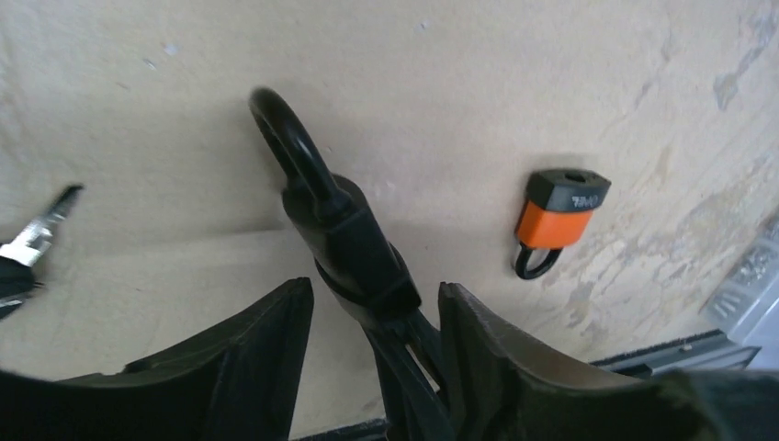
[request] Would panning the wrist camera slightly right bring the key near 33,243 nearer the image centre?
[reply] No
[request] Which side of the key near 33,243, right or left in the camera view, faces away from the black padlock near 344,243?
[reply] Left
